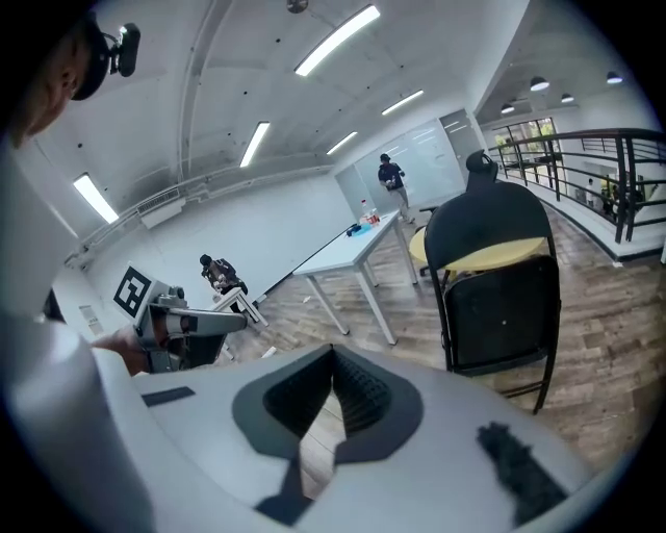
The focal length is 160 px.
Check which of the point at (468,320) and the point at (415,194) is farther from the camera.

The point at (415,194).

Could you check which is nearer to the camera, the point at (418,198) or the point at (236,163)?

The point at (236,163).

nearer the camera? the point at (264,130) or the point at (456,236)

The point at (456,236).

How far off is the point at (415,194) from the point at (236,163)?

5.51 m.

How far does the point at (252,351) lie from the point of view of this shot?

1.84 m.

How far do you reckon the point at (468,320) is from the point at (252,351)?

2.34 m.

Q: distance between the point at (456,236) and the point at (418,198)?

5.39 m.

